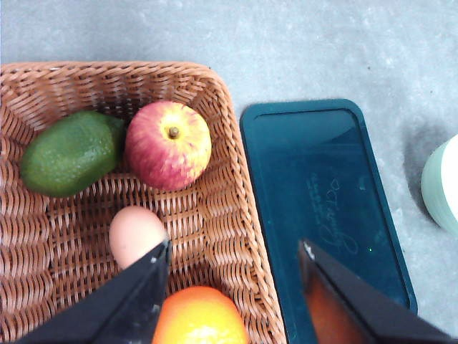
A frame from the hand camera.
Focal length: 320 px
Question: Would the red-yellow apple go between two walls 0.1 metres apart? (yes/no)
Answer: Yes

Question: How broad is the green fruit? No need to be exact.
Answer: 0.05 metres

Question: What's the z-distance of the egg from the camera? No need to be exact.
Answer: 0.26 metres

